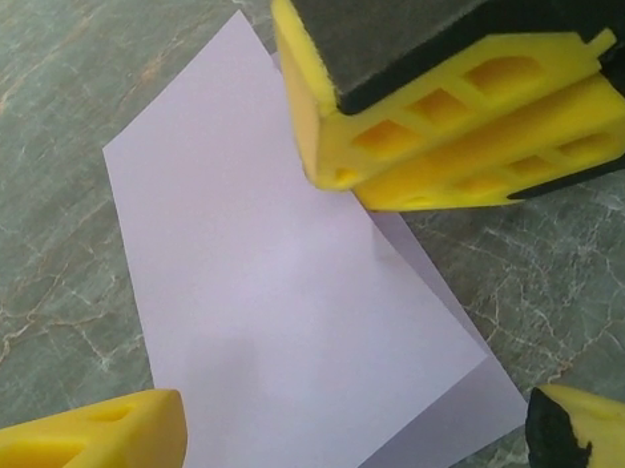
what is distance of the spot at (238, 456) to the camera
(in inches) 5.8
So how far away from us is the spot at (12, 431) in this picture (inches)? 3.1
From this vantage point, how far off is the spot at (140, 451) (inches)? 3.3
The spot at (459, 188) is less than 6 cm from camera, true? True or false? false
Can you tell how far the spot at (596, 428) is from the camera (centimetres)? 7.1
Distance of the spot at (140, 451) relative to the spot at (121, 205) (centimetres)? 16.2
